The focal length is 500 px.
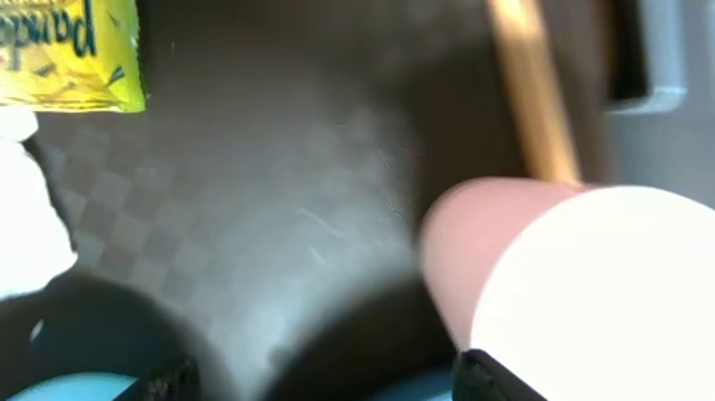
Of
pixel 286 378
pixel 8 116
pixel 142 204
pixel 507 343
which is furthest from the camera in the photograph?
pixel 286 378

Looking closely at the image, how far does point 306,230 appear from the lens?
7.80 inches

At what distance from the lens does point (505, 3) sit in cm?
19.3

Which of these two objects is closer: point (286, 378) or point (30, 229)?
point (30, 229)

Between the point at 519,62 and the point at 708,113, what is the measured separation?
6.5cm

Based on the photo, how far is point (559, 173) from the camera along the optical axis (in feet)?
0.691

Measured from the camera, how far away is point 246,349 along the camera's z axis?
0.203m

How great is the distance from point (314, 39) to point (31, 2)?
96 millimetres

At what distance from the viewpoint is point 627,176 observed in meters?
0.207

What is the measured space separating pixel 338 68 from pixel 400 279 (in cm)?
8.9

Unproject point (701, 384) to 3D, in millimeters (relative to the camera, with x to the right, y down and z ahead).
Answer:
(92, 49, 139)

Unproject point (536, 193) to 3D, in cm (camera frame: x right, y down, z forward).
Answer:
(5.3, -0.2, 15.3)

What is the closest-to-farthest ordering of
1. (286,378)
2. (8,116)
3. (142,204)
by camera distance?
(8,116), (142,204), (286,378)

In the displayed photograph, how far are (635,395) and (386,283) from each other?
0.315ft

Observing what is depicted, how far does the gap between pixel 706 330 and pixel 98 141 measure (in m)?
0.199

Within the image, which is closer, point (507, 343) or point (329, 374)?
point (507, 343)

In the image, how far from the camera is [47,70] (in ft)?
0.529

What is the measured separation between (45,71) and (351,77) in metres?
0.106

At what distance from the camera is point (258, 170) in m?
0.190

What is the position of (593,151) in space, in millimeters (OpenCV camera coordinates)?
(96, -20, 209)

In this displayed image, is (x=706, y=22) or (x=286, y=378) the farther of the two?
(x=286, y=378)

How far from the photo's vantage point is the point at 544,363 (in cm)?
13.4

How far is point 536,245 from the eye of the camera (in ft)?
0.420
